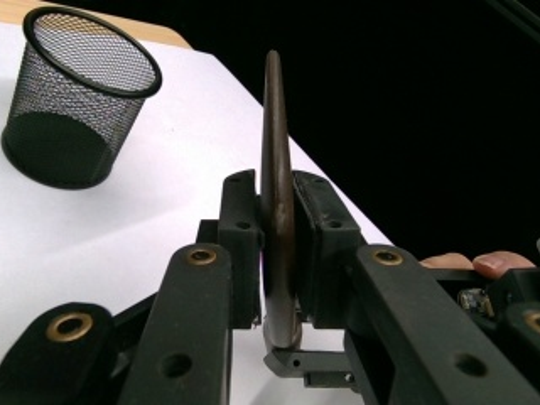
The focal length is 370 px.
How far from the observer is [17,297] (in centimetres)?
20.4

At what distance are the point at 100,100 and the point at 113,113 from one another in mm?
15

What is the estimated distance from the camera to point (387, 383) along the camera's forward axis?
0.216 feet

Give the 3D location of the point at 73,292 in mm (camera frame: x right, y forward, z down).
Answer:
(-126, 226, 58)

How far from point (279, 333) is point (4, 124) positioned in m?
0.29

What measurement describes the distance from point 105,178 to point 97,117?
0.254ft

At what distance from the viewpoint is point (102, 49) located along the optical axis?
0.885 feet

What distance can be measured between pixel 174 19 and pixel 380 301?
158.6 centimetres

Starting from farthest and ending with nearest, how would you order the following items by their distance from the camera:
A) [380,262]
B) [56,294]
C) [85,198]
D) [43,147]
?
[85,198] > [43,147] > [56,294] > [380,262]

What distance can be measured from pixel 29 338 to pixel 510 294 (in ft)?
0.61

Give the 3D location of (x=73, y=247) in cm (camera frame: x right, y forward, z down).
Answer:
(-13.6, 24.6, 3.1)

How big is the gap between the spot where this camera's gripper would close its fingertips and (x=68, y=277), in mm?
185

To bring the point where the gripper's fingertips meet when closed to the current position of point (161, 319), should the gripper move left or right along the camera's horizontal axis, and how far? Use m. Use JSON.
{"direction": "left", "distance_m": 0.021}

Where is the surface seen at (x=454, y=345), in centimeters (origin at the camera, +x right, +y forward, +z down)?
(2.6, 5.3, 2.0)

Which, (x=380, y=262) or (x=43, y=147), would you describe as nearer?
(x=380, y=262)

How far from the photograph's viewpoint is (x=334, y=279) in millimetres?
85

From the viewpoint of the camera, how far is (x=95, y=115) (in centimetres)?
23.2

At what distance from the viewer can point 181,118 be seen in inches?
17.08

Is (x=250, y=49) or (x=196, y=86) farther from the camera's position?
(x=250, y=49)

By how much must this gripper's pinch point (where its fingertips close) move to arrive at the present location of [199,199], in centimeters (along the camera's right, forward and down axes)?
(-7.3, 24.8, -0.5)

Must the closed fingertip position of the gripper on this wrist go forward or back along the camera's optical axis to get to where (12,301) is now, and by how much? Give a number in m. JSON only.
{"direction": "forward", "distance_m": 0.089}

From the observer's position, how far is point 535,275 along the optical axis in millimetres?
161

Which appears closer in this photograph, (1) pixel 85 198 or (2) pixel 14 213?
(2) pixel 14 213

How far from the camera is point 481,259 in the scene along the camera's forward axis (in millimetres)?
198

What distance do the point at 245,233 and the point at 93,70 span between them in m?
0.26

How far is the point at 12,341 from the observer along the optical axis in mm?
189

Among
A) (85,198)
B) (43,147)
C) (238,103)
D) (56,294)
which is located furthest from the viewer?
(238,103)
